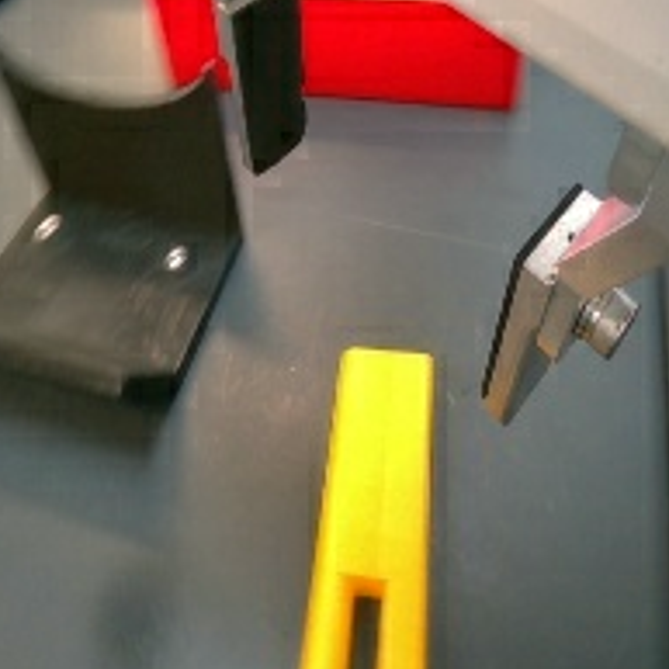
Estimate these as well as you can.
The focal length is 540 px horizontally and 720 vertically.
Between point [1, 369] and point [202, 584], which is at greater depth?
Answer:
Point [1, 369] is the farther one.
Estimate how far from the lens point [199, 594] is. In inches, please. A rough figure will do.
Answer:
Close to 8 inches.
Estimate the true distance between point [32, 518] and point [199, 594]. In inches, please. A rough figure will do.
Answer:
roughly 3 inches
camera distance: point [386, 636] less than point [64, 518]?
Answer:
yes
